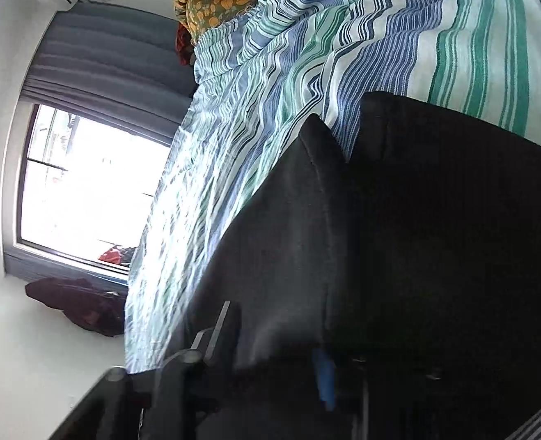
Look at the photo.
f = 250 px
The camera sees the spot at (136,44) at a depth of 1.7m.
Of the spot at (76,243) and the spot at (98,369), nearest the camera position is the spot at (98,369).
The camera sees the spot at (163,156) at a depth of 2.4m.
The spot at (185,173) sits 0.9m from the camera.
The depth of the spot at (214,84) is 0.8m.
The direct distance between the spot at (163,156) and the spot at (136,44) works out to 1.2m.
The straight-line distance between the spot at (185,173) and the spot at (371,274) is 0.9m.
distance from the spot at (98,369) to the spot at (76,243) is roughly 1.7m
